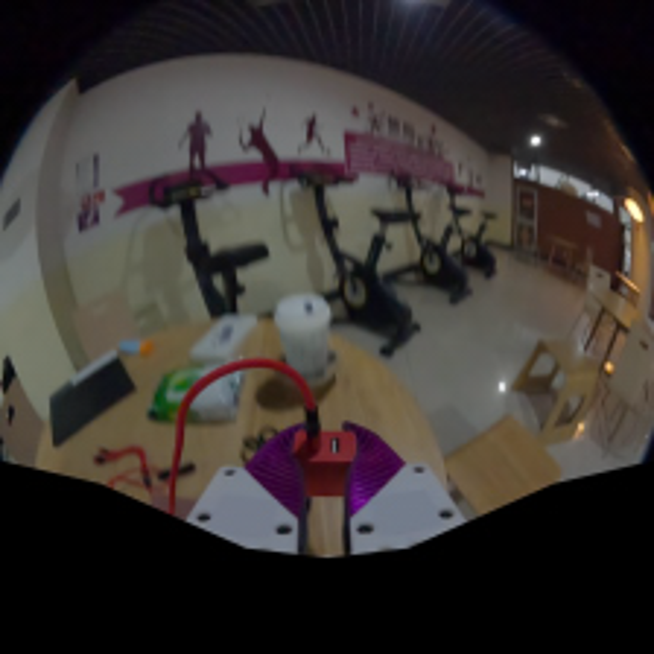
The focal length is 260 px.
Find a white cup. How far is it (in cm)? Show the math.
Position in the image: (302, 322)
Edges: (281, 337), (328, 337)
Apparent span = 328 - 281 = 47 px
True span ≈ 7.3 cm
Distance = focal length × true span / apparent span = 260 × 7.3 / 47 = 40.4 cm
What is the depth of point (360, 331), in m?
2.213
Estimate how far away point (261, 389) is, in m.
0.452
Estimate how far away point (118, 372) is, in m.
0.472
